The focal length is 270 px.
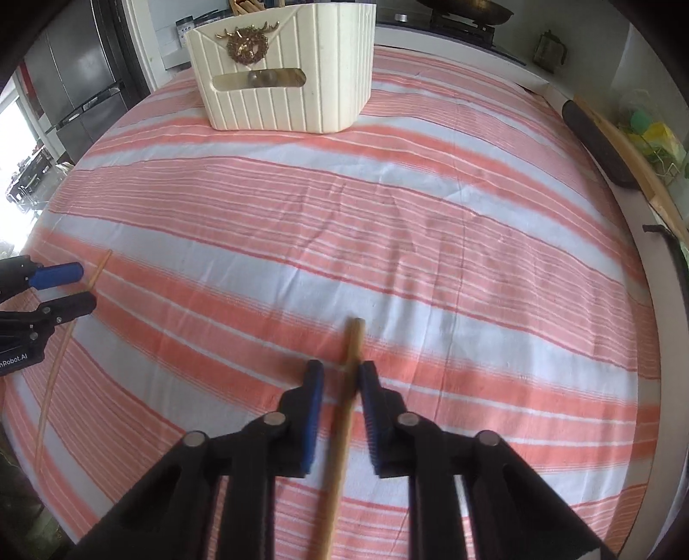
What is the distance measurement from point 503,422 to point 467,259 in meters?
0.10

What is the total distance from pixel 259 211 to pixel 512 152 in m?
0.26

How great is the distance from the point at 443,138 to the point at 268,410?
0.845ft

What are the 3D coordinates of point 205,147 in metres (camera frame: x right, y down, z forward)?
(-0.132, -0.147, 0.203)

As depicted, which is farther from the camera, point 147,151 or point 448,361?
point 147,151

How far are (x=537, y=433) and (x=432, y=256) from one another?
0.415ft

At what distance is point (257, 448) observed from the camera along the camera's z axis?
6.5 centimetres

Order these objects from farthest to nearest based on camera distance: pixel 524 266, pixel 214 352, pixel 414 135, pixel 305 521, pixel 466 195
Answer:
pixel 414 135
pixel 466 195
pixel 524 266
pixel 214 352
pixel 305 521

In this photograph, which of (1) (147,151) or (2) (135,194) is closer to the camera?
(2) (135,194)

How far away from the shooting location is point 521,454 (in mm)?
101

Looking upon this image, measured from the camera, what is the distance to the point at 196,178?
0.18 meters

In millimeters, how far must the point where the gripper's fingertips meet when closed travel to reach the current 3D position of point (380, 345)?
23

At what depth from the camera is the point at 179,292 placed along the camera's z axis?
14.1cm

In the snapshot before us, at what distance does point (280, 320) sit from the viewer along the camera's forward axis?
0.14m

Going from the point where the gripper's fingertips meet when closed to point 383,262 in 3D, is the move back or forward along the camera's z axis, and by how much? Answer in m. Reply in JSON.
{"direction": "forward", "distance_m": 0.020}

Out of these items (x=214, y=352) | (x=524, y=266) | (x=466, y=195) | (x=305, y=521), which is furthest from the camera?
(x=466, y=195)

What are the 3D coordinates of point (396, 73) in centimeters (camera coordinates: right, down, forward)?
(8.6, -34.0, 28.6)

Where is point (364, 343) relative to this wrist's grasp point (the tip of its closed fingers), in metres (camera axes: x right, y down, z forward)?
(0.011, -0.014, 0.002)

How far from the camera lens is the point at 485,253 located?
0.500ft

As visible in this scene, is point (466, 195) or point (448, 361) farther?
point (466, 195)

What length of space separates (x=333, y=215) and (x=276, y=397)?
0.11m

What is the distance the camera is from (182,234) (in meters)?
0.16

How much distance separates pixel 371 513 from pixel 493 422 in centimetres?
7.7

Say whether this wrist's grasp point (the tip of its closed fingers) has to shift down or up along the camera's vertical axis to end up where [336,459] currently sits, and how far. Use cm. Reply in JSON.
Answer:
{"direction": "down", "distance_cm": 4.0}

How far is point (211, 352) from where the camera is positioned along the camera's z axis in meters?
0.13

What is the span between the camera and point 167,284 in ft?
0.47

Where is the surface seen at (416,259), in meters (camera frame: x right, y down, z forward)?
(0.045, -0.023, 0.150)
